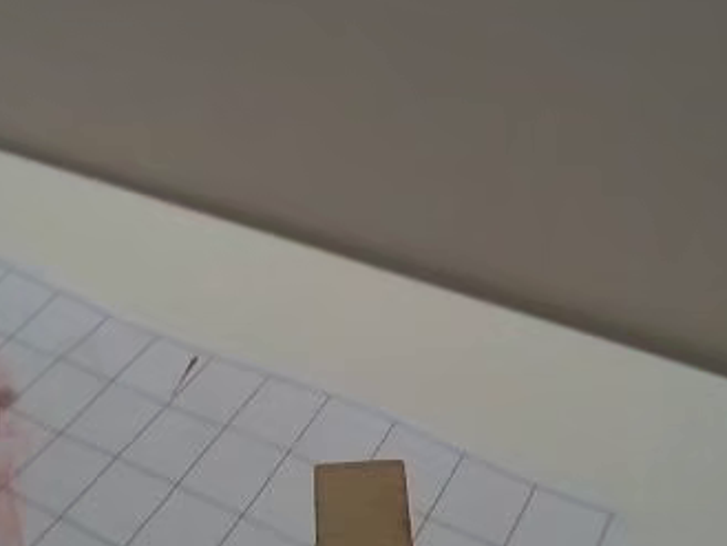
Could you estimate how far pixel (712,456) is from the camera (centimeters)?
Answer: 29.1
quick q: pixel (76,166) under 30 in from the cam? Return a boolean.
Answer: true
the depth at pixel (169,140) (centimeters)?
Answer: 37.5
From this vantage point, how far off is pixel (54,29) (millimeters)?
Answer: 368
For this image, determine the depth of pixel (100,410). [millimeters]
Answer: 301
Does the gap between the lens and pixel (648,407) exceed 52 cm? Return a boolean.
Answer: false
